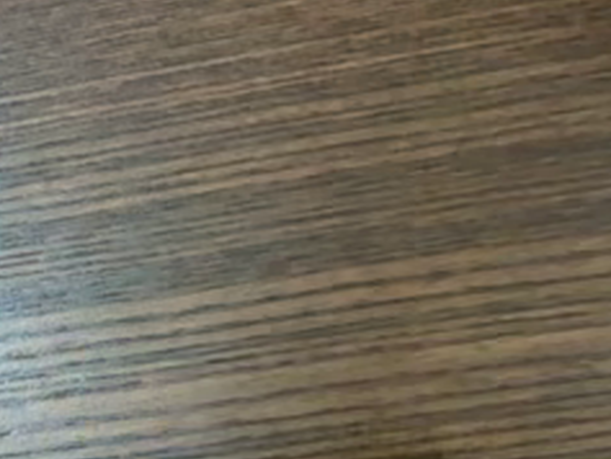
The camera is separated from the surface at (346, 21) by 120 millimetres.
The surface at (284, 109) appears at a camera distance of 121 millimetres.
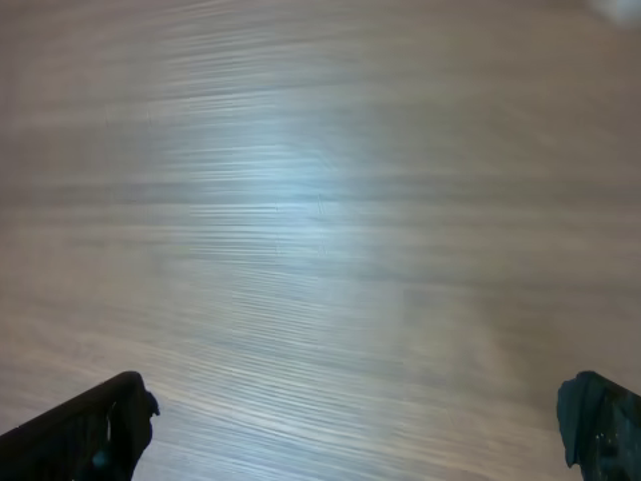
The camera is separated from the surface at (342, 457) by 250 millimetres.
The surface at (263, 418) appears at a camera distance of 269 millimetres.
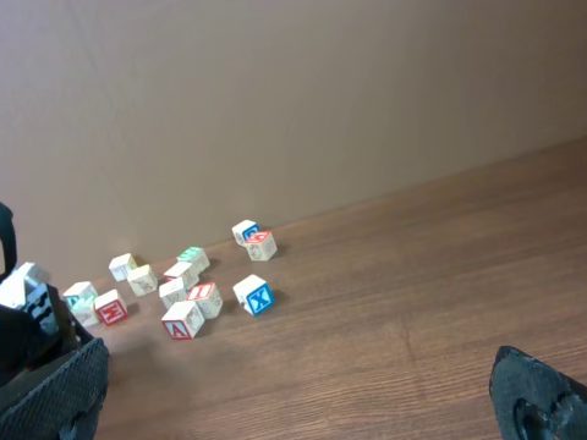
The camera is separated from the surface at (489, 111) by 585 millimetres.
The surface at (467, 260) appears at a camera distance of 413 millimetres.
